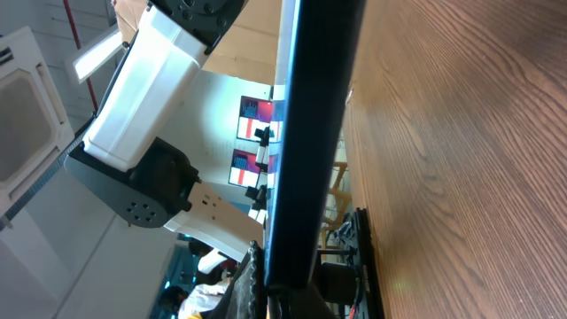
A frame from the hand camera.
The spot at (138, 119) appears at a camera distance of 272mm.
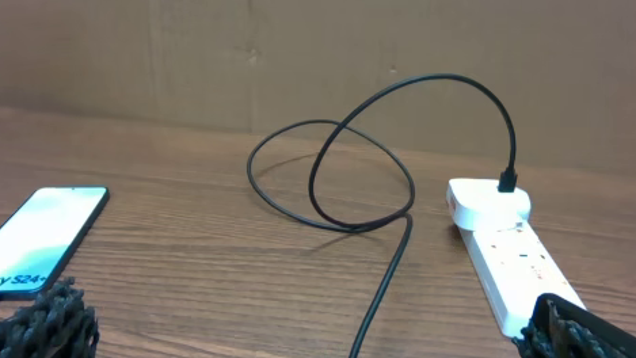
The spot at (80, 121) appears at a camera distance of 652mm.
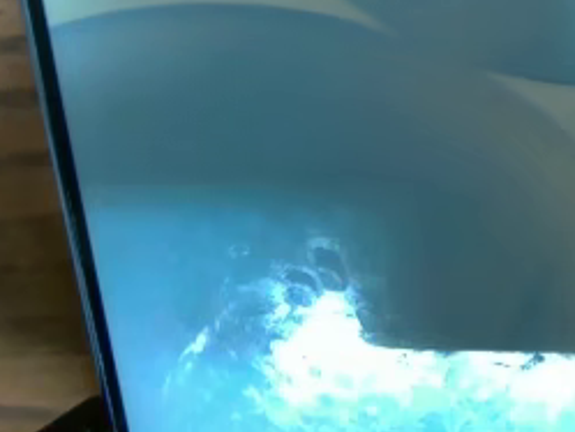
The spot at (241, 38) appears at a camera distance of 67mm.
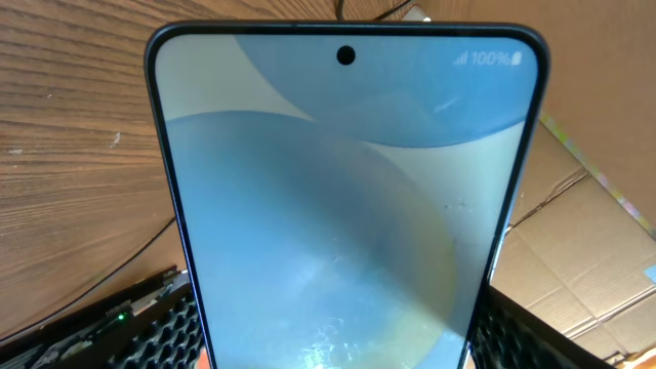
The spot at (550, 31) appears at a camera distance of 490mm.
